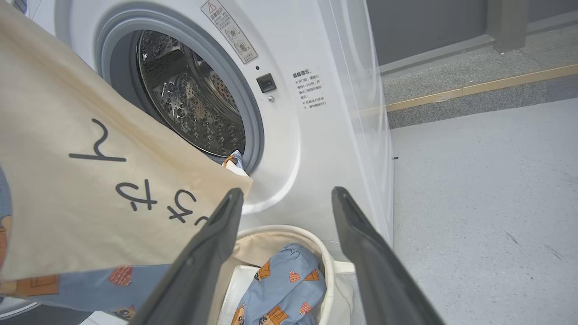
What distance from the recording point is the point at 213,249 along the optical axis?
0.075 m

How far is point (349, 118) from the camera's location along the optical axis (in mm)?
287

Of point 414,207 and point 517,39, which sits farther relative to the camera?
point 517,39

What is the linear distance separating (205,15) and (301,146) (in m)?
0.212

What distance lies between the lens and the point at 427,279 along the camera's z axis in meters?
0.478

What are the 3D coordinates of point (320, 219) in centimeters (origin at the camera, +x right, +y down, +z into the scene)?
(6.5, 11.3, 44.1)

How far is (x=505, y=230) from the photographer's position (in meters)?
0.491

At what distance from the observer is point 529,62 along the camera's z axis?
2.454ft

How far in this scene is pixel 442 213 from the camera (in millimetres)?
586

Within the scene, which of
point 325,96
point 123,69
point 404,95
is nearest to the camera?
point 325,96

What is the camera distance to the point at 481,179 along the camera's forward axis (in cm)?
61.7

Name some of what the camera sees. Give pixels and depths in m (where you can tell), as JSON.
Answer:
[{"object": "basket", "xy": [329, 266], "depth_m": 0.353}, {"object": "drum", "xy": [189, 99]}]

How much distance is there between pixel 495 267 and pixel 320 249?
0.383m

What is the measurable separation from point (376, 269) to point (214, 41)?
32.4 centimetres

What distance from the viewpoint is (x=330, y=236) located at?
0.470 metres

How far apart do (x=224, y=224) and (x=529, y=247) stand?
662 millimetres

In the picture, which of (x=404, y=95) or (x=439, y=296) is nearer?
(x=439, y=296)

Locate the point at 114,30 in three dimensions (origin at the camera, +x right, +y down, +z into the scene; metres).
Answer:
(-0.267, -0.204, 0.333)
